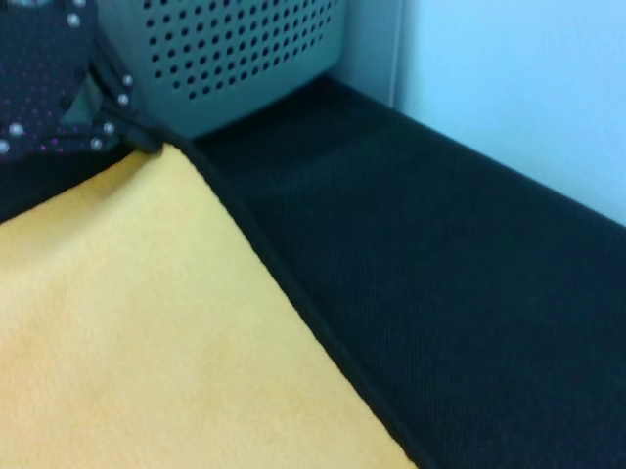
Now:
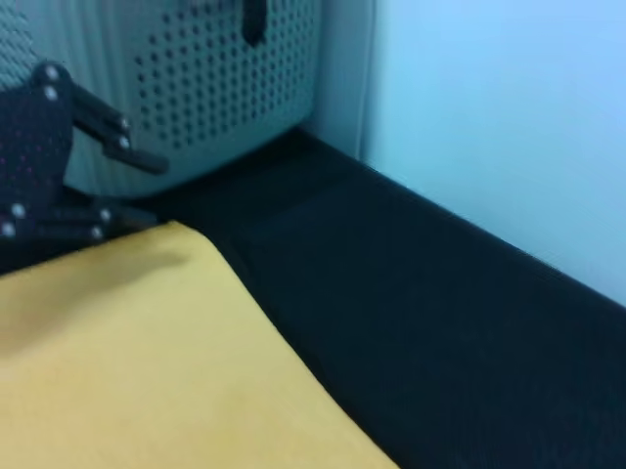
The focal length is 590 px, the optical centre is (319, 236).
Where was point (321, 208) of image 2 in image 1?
[350, 162]
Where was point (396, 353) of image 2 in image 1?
[433, 318]
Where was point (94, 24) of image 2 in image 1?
out of view
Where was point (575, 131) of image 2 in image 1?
out of view
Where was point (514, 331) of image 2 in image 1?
[566, 293]
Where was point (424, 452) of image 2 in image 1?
[463, 429]
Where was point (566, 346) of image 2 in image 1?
out of view
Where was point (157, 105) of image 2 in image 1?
[170, 52]
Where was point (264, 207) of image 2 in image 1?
[289, 162]
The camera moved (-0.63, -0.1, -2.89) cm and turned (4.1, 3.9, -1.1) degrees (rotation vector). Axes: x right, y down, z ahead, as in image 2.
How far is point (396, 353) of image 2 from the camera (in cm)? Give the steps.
Same point in image 1: (433, 318)
Lens distortion: small
With the camera's turn undone = (433, 318) rotated by (-4.1, -3.9, 1.1) degrees = (391, 362)
Disparity in y = 362 - 353 = 9 px, too small to triangulate
Depth by eye ≈ 31.3 cm
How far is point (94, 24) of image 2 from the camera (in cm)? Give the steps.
Same point in image 1: out of view, so can't triangulate
Depth by eye ≈ 32.3 cm
